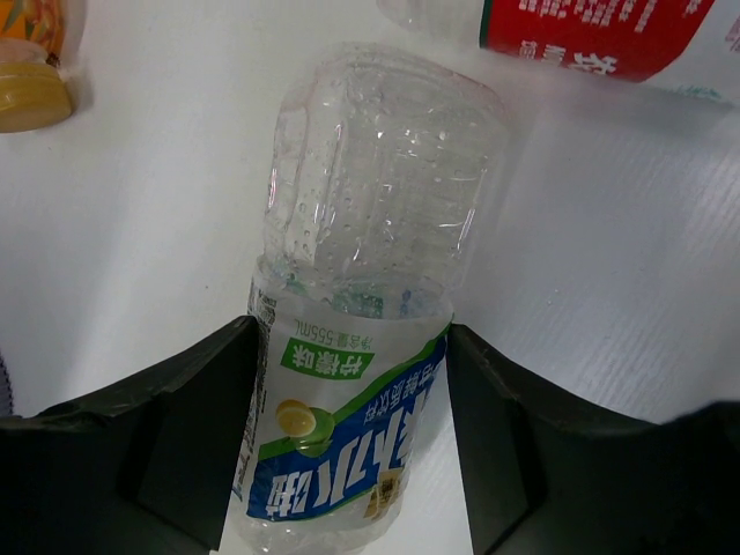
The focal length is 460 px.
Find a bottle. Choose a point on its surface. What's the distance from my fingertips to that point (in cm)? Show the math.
Where the fingertips would meet: pixel (351, 332), depth ≈ 14.9 cm
Bottle: pixel (391, 141), depth ≈ 17.0 cm
Forward = object depth - fingertip depth = 17.0 - 14.9 = 2.1 cm
Right of the fingertips ≈ 1.4 cm
Down from the fingertips ≈ -6.9 cm
Distance = √(forward² + right² + down²) = √(2.1² + 1.4² + (-6.9)²) = 7.3 cm
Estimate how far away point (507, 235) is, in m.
0.18
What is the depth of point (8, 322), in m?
0.25
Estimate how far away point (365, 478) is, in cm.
14.4
